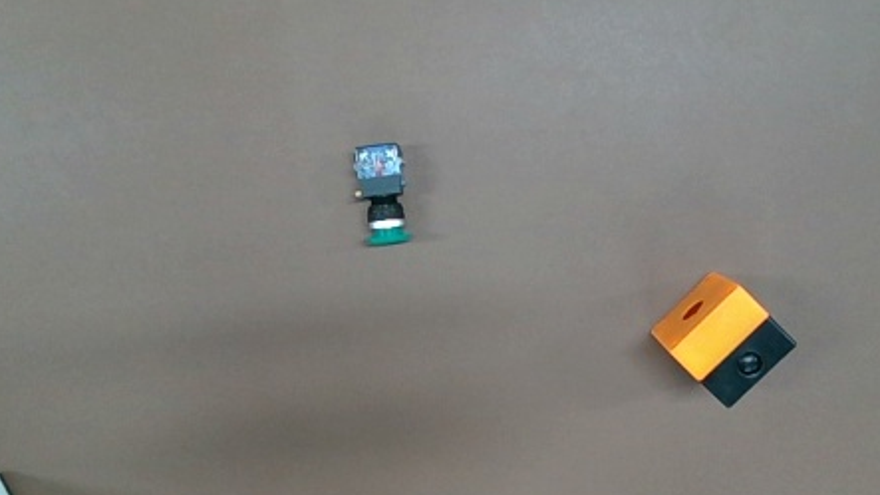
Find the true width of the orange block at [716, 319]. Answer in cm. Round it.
Just about 7 cm.

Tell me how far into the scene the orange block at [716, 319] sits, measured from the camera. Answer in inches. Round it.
Close to 22 in.

